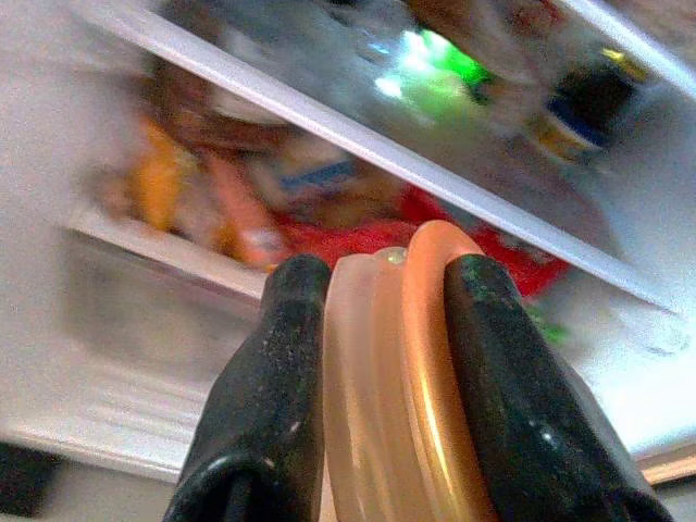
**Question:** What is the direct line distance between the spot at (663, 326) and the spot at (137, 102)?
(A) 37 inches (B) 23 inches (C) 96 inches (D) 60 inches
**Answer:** B

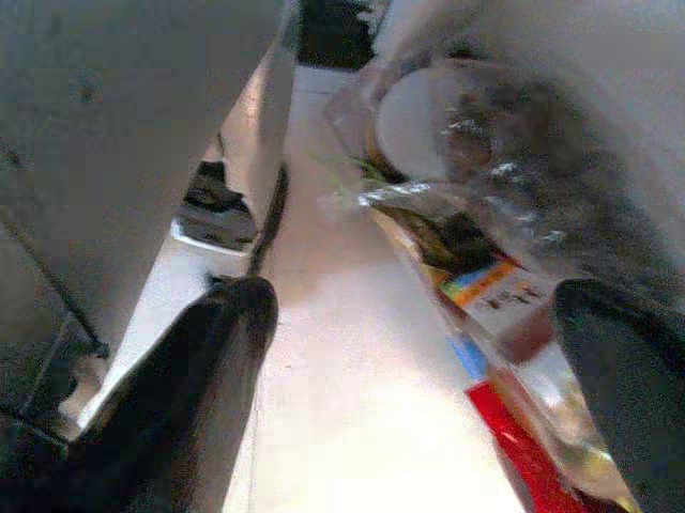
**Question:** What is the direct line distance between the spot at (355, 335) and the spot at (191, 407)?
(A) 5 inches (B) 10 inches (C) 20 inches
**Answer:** C

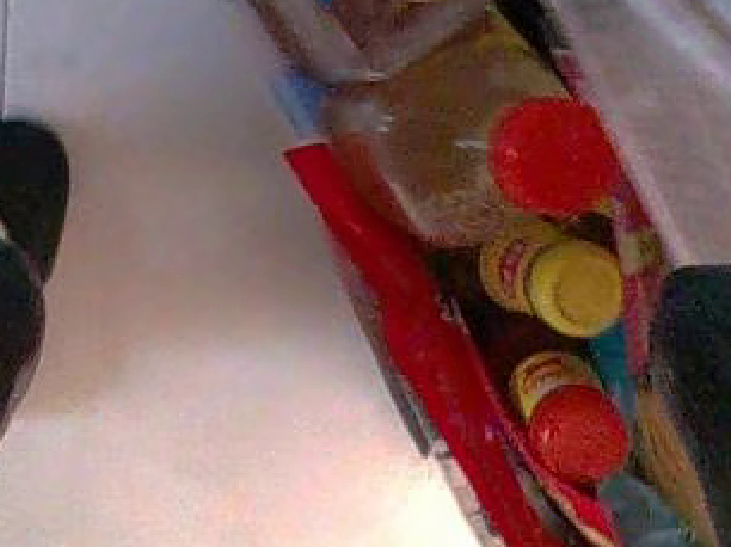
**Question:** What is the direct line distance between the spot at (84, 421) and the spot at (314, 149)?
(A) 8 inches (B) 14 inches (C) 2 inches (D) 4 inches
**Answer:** B

